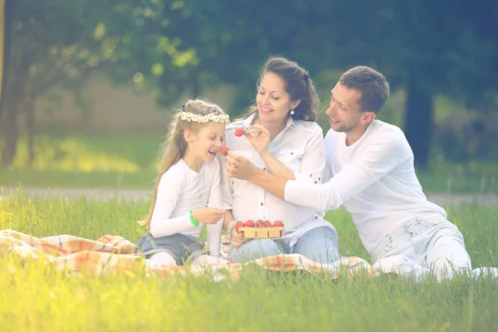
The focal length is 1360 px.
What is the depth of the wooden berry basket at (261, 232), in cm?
913.4
